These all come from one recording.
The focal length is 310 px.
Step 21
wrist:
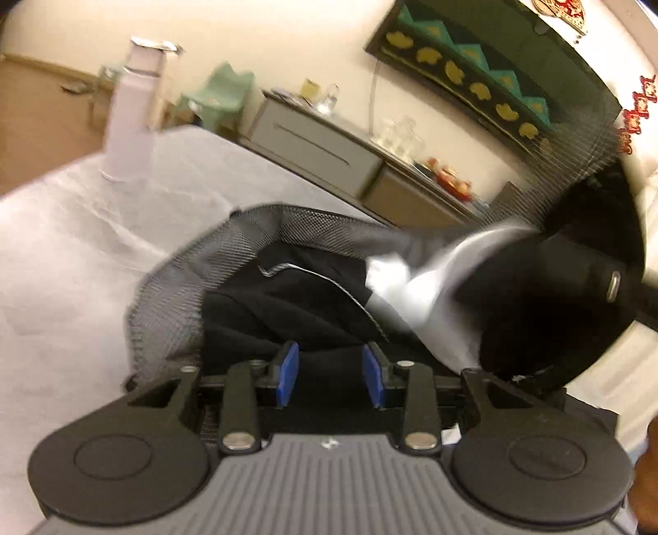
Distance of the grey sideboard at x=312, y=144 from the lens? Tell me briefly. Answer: Estimated at 132.6 centimetres.
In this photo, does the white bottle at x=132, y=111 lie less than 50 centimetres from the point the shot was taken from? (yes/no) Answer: yes
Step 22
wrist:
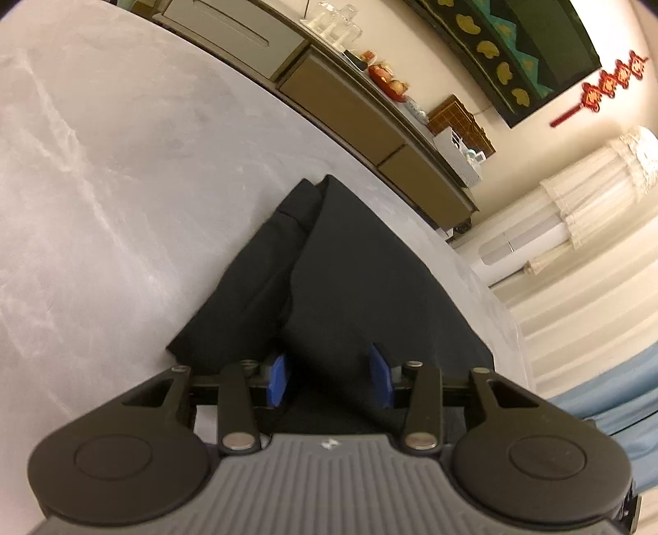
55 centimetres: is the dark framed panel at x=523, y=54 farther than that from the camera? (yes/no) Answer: yes
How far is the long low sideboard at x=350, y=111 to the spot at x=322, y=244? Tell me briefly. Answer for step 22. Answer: Best guess: 115.1 centimetres.
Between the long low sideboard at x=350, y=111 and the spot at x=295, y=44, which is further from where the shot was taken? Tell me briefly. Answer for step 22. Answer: the long low sideboard at x=350, y=111
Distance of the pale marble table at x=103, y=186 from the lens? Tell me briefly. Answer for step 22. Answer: 14.0 centimetres, roughly.
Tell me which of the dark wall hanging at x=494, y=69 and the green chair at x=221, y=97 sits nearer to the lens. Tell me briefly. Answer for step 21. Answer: The dark wall hanging, it seems.
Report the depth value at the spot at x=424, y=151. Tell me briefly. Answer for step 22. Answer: Around 127.7 centimetres.
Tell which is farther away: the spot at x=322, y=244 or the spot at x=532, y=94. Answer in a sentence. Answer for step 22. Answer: The spot at x=532, y=94 is further.
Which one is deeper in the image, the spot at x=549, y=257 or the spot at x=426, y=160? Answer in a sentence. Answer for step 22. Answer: The spot at x=549, y=257 is the more distant one.
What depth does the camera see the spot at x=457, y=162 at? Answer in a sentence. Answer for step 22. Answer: Its depth is about 128.3 centimetres.
